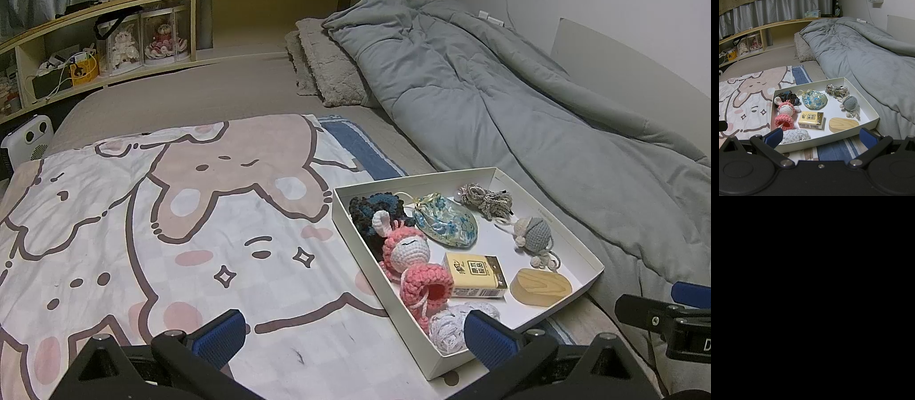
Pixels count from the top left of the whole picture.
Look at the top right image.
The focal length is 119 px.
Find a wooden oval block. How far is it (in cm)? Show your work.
Pixel: (844, 124)
Edges: (828, 126), (854, 120)
Size in the image = sqrt((854 - 828)**2 + (126 - 120)**2) = 27 px
True size ~ 7.7 cm
Depth = focal length * true size / size in the image = 119 * 7.7 / 27 = 33.9 cm
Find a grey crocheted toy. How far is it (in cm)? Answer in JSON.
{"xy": [850, 102], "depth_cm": 37.4}
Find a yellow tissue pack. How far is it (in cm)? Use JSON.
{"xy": [811, 118], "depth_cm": 34.7}
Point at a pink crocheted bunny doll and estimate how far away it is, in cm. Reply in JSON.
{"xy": [785, 112], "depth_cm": 34.6}
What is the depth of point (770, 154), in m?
0.060
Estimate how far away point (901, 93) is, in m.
0.276
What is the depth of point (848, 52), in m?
0.568
